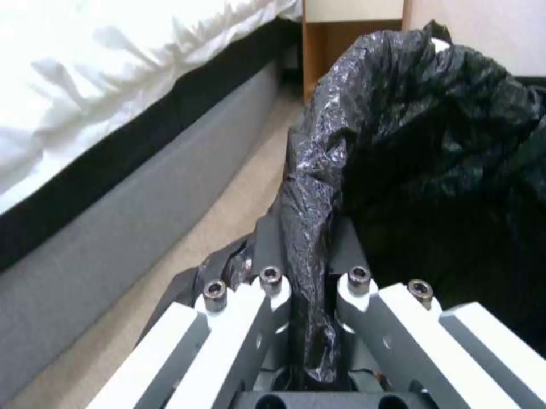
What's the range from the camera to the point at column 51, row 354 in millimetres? It's roughly 521mm from the lens.
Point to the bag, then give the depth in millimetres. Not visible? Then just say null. column 398, row 114, 148mm
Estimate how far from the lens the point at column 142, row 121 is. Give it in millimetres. Its depth is about 590mm.
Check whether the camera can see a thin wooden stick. no
